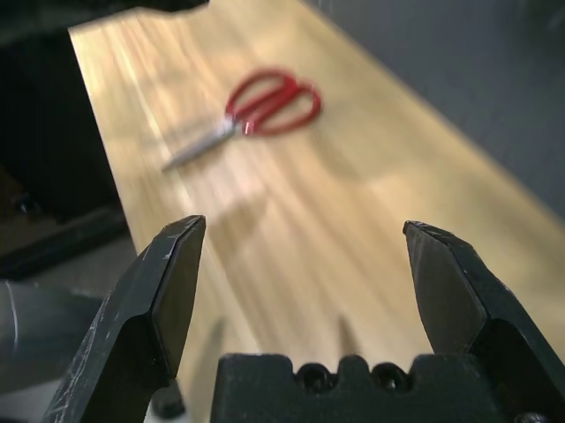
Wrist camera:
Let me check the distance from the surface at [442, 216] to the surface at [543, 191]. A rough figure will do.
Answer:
My estimate is 7 centimeters.
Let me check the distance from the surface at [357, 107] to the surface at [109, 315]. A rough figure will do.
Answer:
My estimate is 30 centimeters.
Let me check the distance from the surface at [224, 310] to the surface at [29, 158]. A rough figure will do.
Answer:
My estimate is 79 centimeters.
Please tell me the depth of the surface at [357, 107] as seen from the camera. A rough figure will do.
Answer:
Roughly 33 centimeters.
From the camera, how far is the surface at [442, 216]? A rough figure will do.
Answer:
I'd estimate 26 centimeters.
